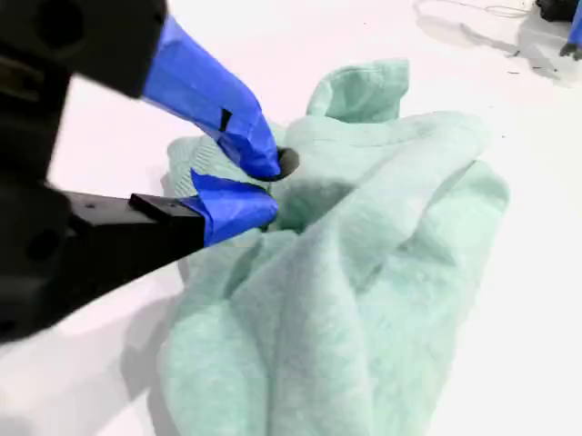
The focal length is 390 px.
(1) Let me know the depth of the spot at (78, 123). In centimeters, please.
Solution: 19.0 cm.
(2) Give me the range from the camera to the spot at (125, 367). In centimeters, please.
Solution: 12.3 cm.
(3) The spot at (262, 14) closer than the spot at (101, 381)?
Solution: No.
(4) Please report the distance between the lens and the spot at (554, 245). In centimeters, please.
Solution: 17.7 cm.
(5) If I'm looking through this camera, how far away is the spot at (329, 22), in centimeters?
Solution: 28.7 cm.
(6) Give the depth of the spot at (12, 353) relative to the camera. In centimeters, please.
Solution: 12.1 cm.
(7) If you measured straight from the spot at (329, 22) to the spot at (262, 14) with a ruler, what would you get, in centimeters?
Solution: 4.8 cm.
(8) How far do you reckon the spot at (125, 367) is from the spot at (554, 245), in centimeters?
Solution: 17.7 cm.
